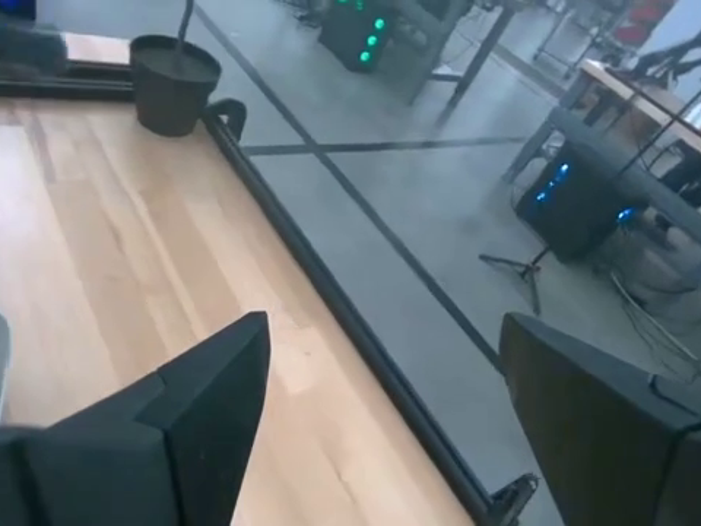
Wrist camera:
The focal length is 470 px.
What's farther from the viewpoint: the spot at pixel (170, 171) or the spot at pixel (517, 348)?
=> spot at pixel (170, 171)
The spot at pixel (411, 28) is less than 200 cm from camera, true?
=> No
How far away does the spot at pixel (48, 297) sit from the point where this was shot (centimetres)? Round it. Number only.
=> 43
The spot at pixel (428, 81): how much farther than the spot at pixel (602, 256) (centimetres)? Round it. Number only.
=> 61
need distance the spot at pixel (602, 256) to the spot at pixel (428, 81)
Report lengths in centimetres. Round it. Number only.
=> 169
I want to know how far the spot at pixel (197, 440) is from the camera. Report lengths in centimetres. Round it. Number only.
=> 7
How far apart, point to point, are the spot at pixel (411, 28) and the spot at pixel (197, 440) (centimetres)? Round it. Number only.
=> 369
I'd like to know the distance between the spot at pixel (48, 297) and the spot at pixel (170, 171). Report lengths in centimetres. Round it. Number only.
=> 24
